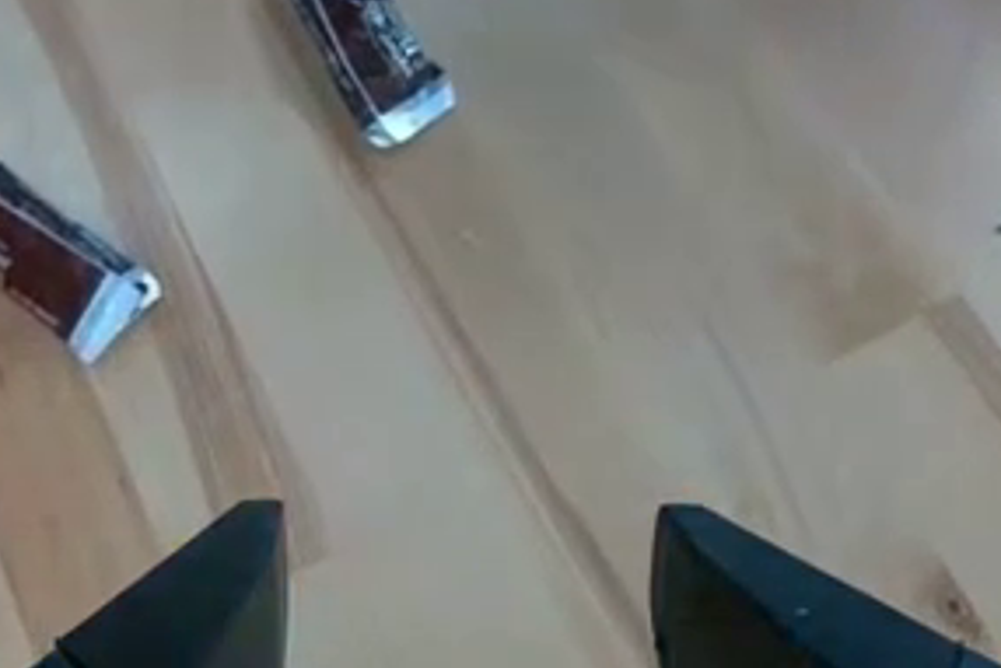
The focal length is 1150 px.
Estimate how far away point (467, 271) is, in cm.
32.2
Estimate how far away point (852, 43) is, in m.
0.32
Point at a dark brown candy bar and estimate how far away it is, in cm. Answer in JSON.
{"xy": [390, 85], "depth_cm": 33.1}
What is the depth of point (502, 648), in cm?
29.1
